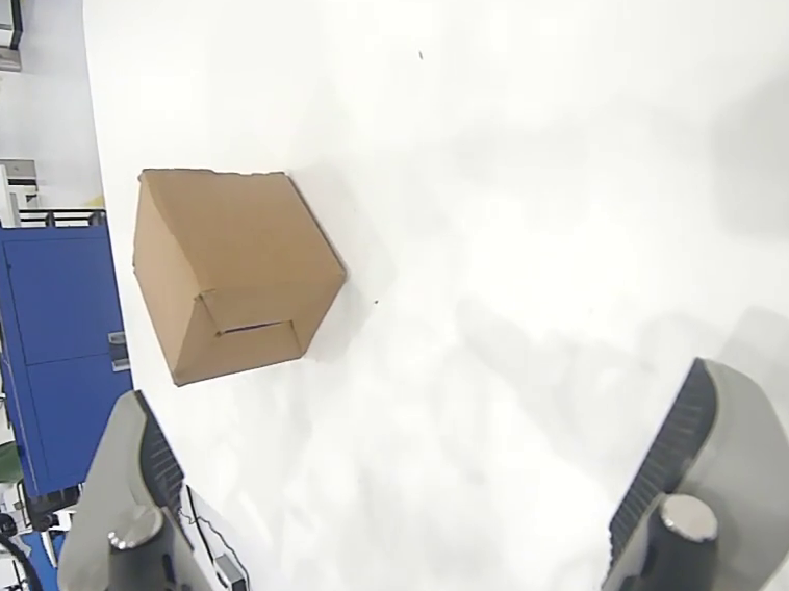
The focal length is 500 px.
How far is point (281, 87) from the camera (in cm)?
28.5
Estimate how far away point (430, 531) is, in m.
0.251
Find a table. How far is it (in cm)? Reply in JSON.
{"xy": [540, 44], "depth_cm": 16.4}
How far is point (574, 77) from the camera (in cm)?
15.8
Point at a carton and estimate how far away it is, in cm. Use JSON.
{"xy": [233, 274], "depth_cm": 22.9}
